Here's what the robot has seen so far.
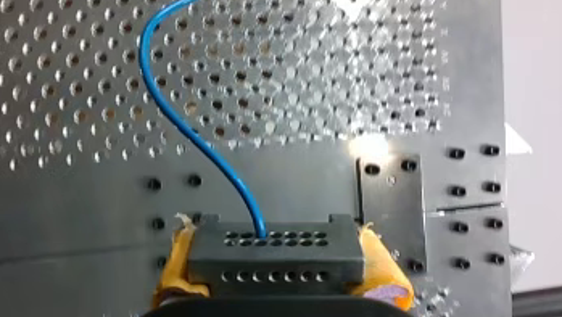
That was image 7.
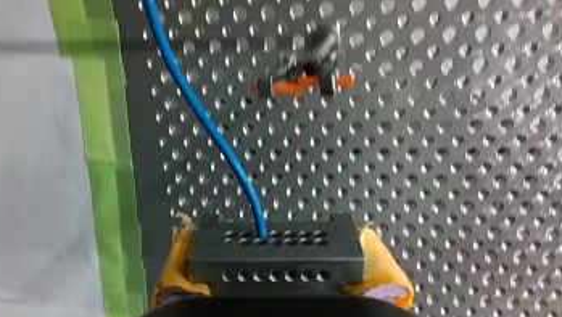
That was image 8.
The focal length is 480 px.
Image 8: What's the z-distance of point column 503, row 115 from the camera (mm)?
336 mm.
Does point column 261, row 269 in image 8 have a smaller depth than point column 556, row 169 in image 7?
Yes.
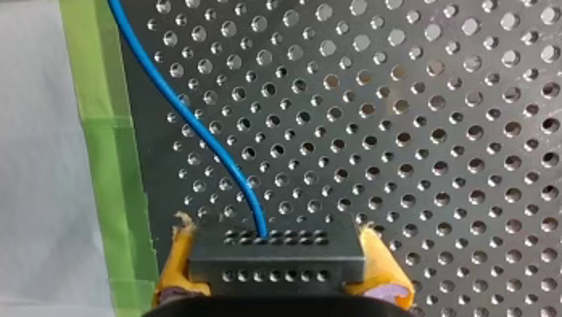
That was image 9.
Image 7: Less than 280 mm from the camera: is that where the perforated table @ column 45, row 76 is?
No.
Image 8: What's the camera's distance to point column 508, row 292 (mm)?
377 mm.
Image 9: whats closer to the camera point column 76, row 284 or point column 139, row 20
Point column 139, row 20.
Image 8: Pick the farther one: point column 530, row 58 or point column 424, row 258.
Point column 424, row 258.
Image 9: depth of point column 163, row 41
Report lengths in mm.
316 mm.
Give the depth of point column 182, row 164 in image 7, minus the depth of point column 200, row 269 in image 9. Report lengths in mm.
253 mm.
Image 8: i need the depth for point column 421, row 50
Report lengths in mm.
330 mm.
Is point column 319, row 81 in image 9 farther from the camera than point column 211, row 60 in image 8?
No.
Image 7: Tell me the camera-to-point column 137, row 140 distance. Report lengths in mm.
365 mm.
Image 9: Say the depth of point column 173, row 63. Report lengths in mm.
319 mm.
